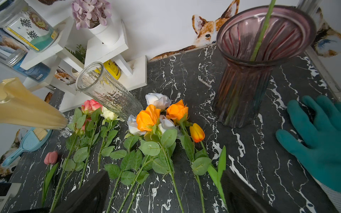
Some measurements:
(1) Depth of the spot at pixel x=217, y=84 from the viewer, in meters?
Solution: Approx. 0.375 m
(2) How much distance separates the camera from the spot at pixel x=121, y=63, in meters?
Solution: Approx. 0.461 m
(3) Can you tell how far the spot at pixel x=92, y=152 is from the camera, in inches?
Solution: Approx. 17.0 in
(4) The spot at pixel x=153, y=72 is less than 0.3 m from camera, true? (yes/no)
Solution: No
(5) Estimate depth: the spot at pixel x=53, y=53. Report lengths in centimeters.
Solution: Approx. 33.7 cm
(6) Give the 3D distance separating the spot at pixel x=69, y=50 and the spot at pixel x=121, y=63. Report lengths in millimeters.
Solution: Approx. 265 mm
